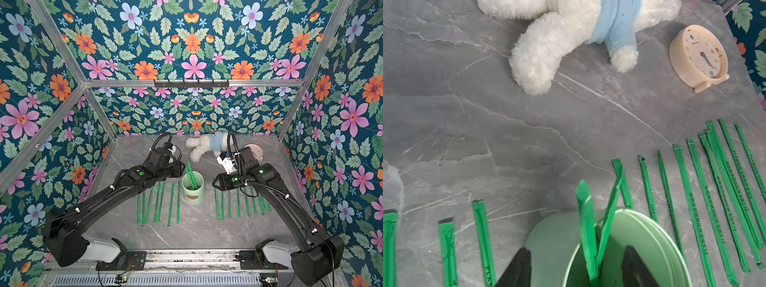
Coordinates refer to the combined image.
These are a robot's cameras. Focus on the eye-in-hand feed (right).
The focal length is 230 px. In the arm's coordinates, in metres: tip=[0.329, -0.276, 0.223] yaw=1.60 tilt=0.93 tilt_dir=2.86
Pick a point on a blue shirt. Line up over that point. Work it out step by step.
Blue shirt: pixel (613, 0)
Where the gripper would land: (514, 240)
Error right in the picture ≈ 0.088 m
Error up in the picture ≈ 0.287 m
Picture right, in the arm's axes = (cos(yaw), sin(yaw)) = (cos(1.60), sin(1.60)) = (-0.029, 1.000)
Picture up, in the arm's axes = (-sin(yaw), cos(yaw)) = (-1.000, -0.029)
Move = error right · picture right + error up · picture up = 0.088 · (-0.029, 1.000) + 0.287 · (-1.000, -0.029) = (-0.290, 0.080) m
New position = tip + move = (0.329, -0.276) + (-0.290, 0.080) = (0.039, -0.196) m
Distance to move = √((-0.290)² + 0.080²) = 0.301 m
Lined up before the move (within 0.02 m)? 0.301 ≥ 0.02, so no
